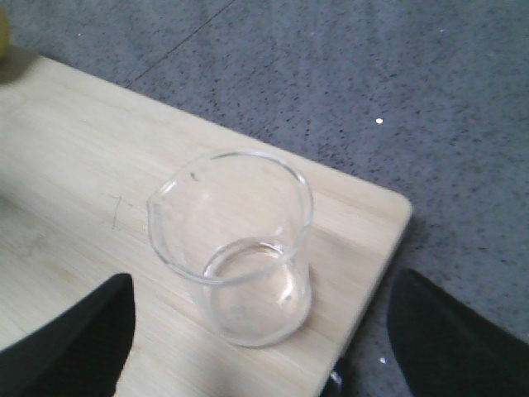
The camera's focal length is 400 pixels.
**Question:** can u tell if the lemon @ 4,32 is left or right of gripper
**Answer:** Left.

**Question:** How much distance separates the camera from the lemon @ 4,32? [m] No need to be exact.
**Answer:** 0.28 meters.

**Question:** Find the gripper-frame vertical offset from the pointing axis to the lemon @ 4,32. [m] No need to be exact.
**Answer:** 0.07 meters up.

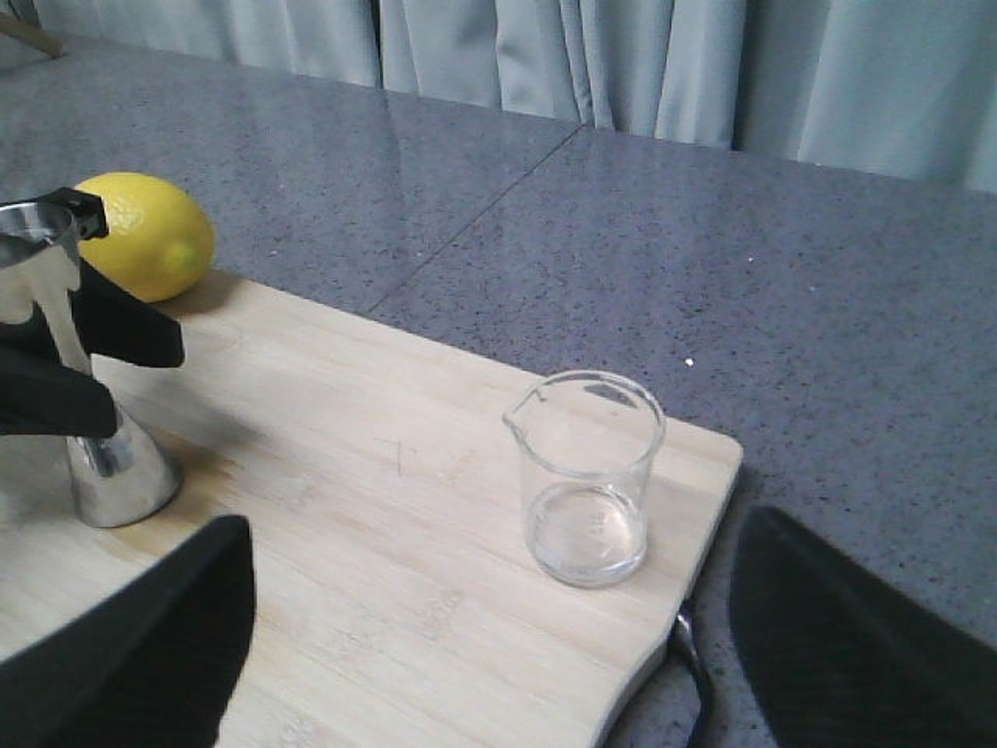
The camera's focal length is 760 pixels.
**Question:** can u tell if the lemon @ 158,250 is left or right of gripper
**Answer:** Left.

**Question:** How much distance separates the camera from the lemon @ 158,250? [m] No need to be exact.
**Answer:** 0.37 meters.

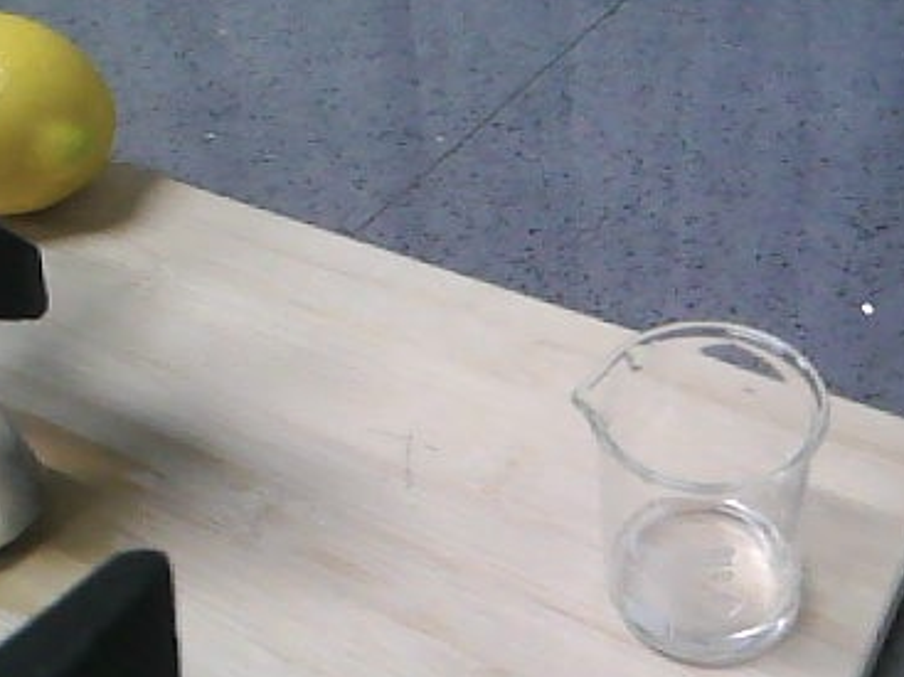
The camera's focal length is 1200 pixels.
**Question:** can u tell if the lemon @ 40,112 is left or right of gripper
**Answer:** Left.

**Question:** How much distance separates the camera from the lemon @ 40,112? [m] No need to be exact.
**Answer:** 0.38 meters.

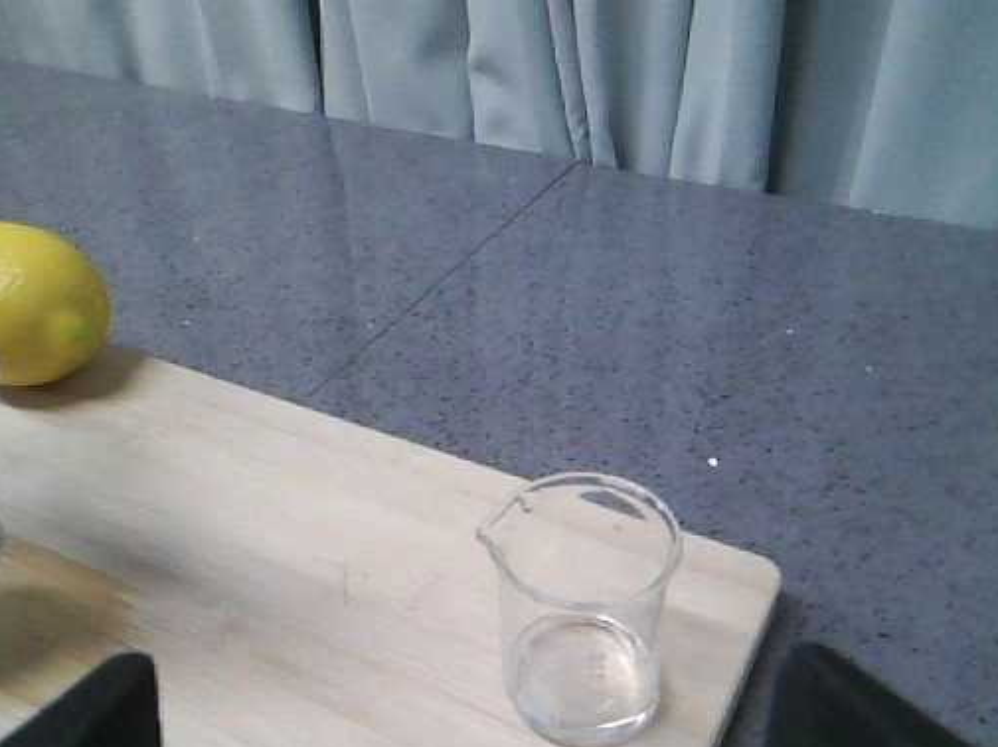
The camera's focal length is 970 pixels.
**Question:** can u tell if the lemon @ 42,297 is left or right of gripper
**Answer:** Left.

**Question:** How much distance separates the camera from the lemon @ 42,297? [m] No need to be exact.
**Answer:** 0.37 meters.

